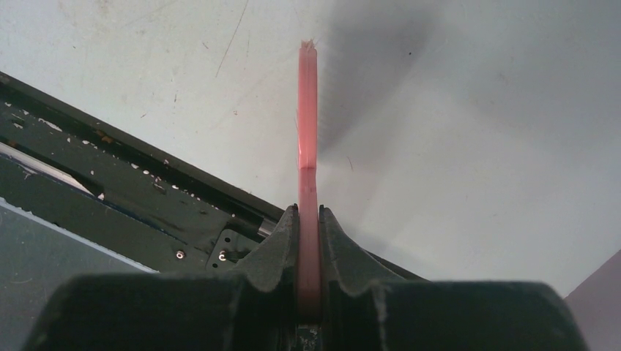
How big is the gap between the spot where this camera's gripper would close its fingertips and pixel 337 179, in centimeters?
16.8

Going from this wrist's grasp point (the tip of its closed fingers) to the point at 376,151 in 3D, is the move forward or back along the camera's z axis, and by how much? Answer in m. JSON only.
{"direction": "forward", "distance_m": 0.150}

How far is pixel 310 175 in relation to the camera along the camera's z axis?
14.1cm

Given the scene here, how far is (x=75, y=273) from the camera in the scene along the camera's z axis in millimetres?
388

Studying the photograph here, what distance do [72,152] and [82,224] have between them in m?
0.09

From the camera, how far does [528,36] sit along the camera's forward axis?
252 millimetres

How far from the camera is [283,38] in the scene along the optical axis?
269 millimetres

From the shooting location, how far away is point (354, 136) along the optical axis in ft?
0.97

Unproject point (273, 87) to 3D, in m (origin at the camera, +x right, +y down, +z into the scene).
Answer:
(-0.036, -0.080, 0.285)

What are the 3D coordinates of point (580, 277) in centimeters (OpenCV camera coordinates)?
(28.5, 10.9, 33.3)

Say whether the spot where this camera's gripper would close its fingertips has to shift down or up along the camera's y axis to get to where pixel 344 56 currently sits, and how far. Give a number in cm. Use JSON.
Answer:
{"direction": "up", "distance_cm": 11.9}

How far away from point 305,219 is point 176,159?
248 millimetres

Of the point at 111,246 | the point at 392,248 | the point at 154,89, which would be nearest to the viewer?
the point at 154,89

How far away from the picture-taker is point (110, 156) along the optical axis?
32.5 centimetres

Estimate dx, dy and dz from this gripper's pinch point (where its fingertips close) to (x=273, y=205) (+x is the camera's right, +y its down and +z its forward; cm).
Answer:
(-4.1, 1.4, 18.7)

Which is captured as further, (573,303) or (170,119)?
(573,303)

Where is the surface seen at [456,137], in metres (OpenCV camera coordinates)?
(0.131, -0.035, 0.288)

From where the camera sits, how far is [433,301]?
0.104 feet

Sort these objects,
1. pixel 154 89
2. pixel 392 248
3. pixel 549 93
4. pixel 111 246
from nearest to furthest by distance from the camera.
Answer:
pixel 549 93, pixel 154 89, pixel 392 248, pixel 111 246

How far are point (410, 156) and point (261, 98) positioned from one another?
0.15 meters

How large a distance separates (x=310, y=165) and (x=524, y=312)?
116 mm

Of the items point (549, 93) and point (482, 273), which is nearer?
point (549, 93)

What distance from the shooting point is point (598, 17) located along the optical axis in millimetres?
242

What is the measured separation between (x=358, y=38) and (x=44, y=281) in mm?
474

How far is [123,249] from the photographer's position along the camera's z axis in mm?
365

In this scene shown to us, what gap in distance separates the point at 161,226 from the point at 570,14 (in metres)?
0.42
